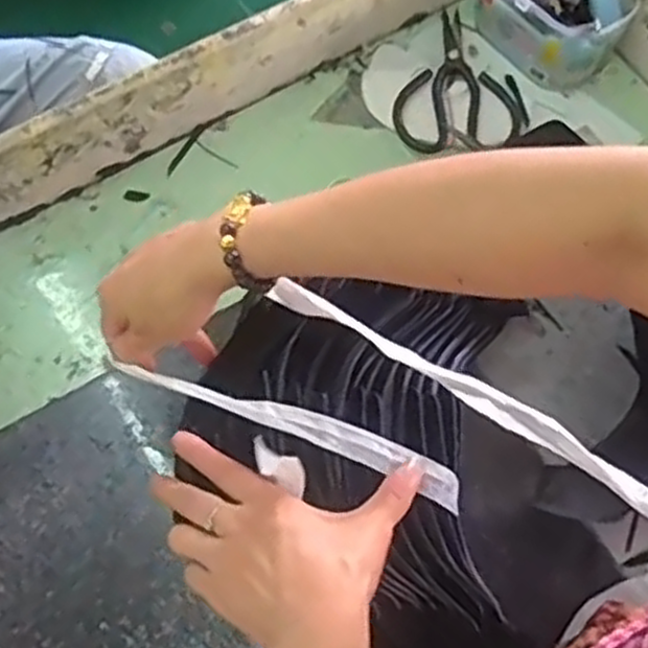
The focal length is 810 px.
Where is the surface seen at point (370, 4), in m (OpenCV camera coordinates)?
(0.040, -0.277, 0.695)

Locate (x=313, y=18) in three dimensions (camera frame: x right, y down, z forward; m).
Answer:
(-0.009, -0.255, 0.667)

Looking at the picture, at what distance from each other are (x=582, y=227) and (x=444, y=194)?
58mm

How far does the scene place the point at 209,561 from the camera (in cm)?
45.2

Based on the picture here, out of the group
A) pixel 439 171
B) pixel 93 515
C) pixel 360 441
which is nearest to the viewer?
pixel 439 171

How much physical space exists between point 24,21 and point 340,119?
1259 millimetres

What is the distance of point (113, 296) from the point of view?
0.454 meters

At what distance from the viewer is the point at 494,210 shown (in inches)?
13.37

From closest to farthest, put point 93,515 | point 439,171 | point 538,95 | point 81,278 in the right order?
point 439,171, point 93,515, point 81,278, point 538,95

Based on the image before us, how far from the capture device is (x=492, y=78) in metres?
0.717

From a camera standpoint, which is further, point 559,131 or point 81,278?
point 81,278

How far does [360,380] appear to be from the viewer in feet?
1.712

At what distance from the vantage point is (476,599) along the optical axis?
496 millimetres

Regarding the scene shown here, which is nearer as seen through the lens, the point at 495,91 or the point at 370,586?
the point at 370,586

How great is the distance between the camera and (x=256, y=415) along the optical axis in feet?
1.562

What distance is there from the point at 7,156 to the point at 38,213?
0.084m

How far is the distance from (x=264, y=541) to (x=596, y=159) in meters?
0.257

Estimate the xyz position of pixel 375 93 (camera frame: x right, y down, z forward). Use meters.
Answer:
(0.046, -0.204, 0.711)

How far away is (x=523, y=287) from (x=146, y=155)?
1.424 ft

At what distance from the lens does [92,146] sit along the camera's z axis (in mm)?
649

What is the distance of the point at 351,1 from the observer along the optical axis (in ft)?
2.211

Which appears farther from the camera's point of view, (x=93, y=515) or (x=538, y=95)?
(x=538, y=95)

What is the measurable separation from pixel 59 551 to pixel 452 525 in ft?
0.862
